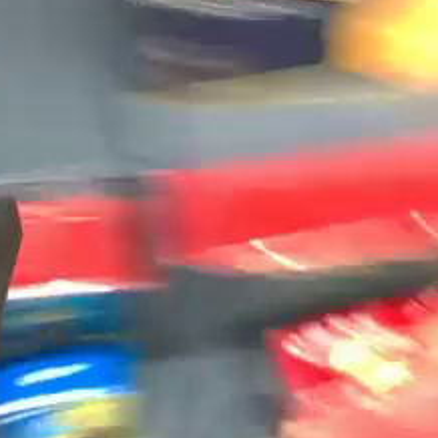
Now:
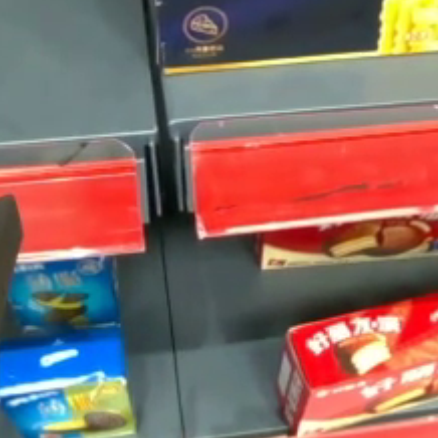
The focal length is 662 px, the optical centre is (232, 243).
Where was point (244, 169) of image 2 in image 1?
[231, 204]
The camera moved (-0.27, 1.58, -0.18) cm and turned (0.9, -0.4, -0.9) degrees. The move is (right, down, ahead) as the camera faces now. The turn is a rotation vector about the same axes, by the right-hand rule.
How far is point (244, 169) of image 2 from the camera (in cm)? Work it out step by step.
Match in image 1: (231, 204)
Lens distortion: small
Without the rotation = (231, 204) rotated by (-0.9, 0.4, 0.9) degrees = (236, 214)
Shift in y = 214 - 169 = 45 px
Pixels from centre = 214 - 243 = -29 px
Depth = (focal length × move down - pixels from centre × move ahead) / shift = (662 × 1.58 - (-29) × (-0.18)) / 45 = (1045.96 - 5.22) / 45 = 1040.74 / 45 = 23.1 cm
